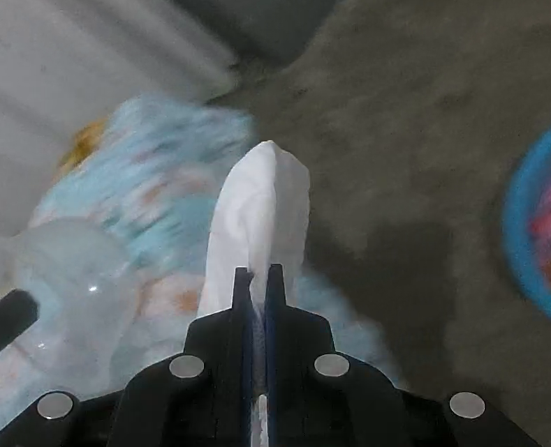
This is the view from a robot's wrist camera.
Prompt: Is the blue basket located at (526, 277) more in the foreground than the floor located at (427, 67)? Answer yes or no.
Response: yes

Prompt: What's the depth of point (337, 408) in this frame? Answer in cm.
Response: 7.8

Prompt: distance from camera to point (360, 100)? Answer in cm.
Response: 96.8

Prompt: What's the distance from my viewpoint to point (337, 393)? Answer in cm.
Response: 7.7

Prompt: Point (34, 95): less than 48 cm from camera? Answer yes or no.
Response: no

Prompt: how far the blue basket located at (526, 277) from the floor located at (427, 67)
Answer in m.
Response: 0.607

